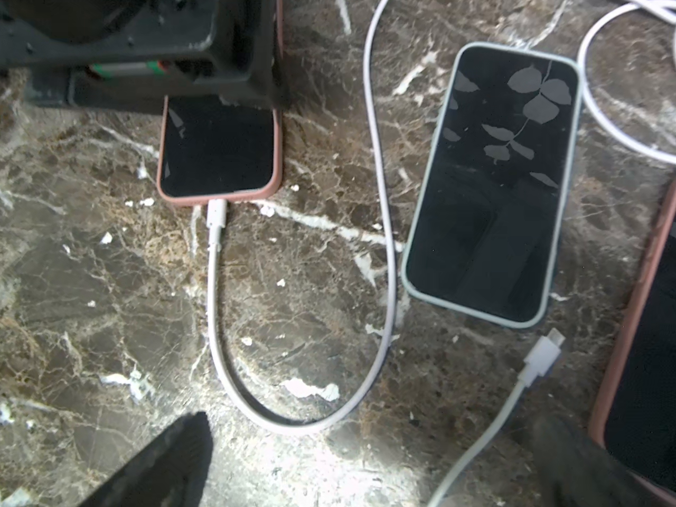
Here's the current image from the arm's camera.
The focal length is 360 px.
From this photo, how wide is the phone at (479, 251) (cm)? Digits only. 7.3
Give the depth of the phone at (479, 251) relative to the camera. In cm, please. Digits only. 18.4
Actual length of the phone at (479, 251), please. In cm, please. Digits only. 14.6
